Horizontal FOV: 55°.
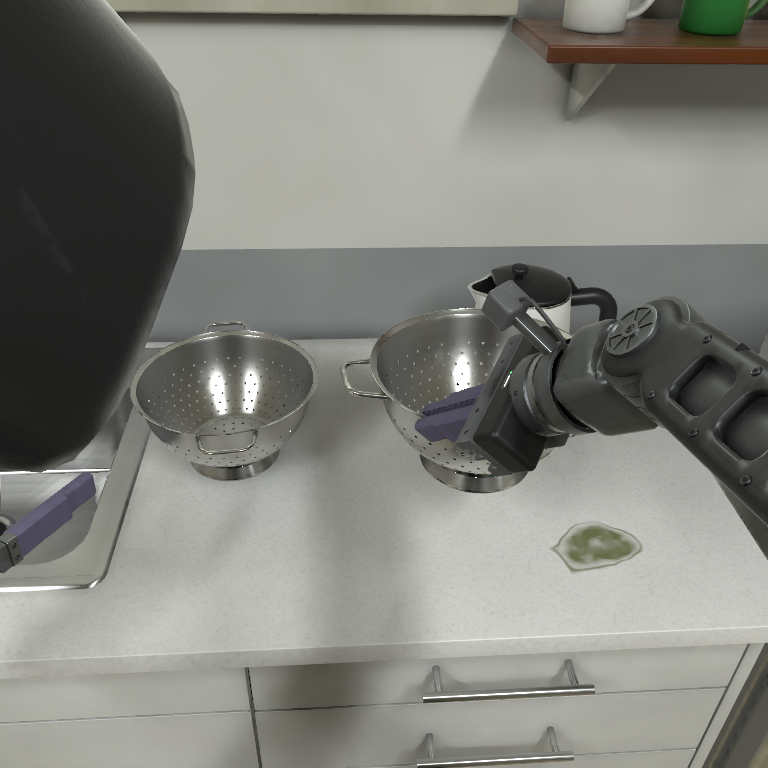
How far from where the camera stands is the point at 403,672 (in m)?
0.88

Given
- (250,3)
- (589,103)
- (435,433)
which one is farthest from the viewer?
(589,103)

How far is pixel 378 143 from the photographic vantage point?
109.4cm

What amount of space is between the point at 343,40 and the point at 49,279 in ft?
3.47

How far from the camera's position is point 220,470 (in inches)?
38.41

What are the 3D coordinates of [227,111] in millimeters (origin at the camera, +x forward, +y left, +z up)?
(1053, 224, 391)

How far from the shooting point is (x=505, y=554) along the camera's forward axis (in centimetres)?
88.2

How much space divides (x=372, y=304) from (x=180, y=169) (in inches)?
46.47

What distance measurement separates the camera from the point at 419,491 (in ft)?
3.18

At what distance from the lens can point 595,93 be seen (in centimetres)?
107.4

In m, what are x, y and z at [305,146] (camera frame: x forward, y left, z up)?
(1.089, 0.116, 0.352)

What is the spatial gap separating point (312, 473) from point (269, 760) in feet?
1.24

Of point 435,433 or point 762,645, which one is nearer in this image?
point 435,433

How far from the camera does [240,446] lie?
88.9cm

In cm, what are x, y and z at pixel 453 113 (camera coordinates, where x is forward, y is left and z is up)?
(107.6, -10.2, 39.6)

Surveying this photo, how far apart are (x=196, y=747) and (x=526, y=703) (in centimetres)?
42.4

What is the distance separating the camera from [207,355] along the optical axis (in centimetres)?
105.4

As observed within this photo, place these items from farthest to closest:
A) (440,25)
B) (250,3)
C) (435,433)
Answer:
(440,25) > (250,3) > (435,433)

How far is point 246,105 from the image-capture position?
105.1cm

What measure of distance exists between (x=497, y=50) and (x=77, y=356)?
108.8cm

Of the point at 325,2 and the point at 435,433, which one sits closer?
the point at 435,433

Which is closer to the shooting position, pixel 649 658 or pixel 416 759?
pixel 649 658

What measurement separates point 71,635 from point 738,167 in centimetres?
113.8
